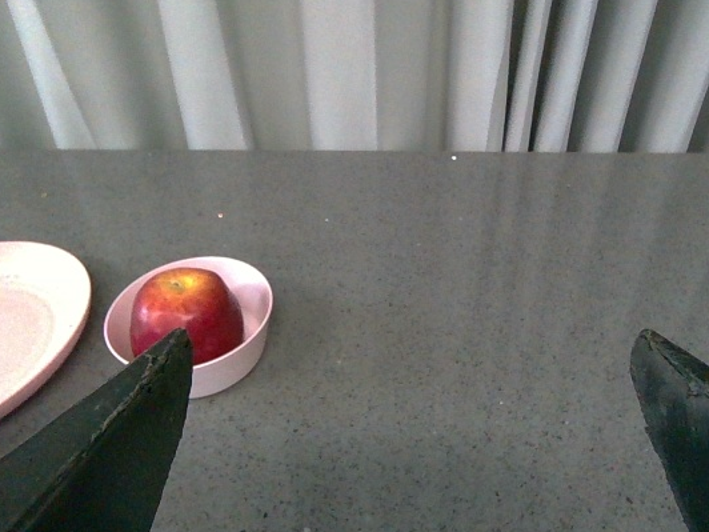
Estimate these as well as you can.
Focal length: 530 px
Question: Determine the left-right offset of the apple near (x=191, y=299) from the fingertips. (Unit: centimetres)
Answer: left 12.9 cm

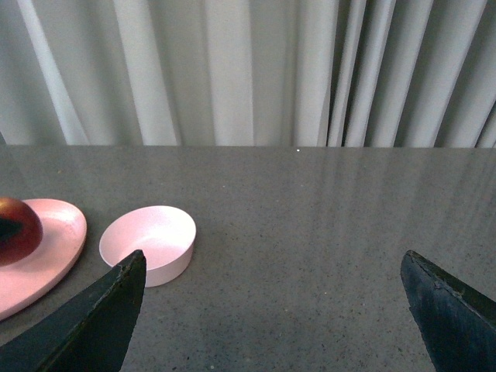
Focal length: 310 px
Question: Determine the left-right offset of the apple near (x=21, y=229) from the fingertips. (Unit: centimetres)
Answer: left 28.9 cm

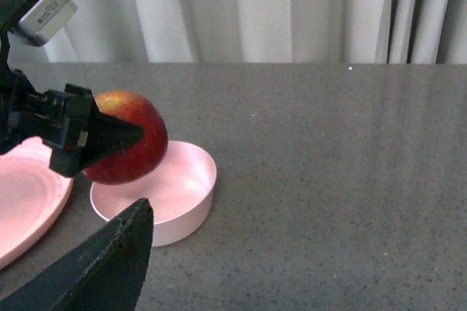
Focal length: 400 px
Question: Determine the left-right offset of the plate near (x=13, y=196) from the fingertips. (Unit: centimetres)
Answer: left 30.1 cm

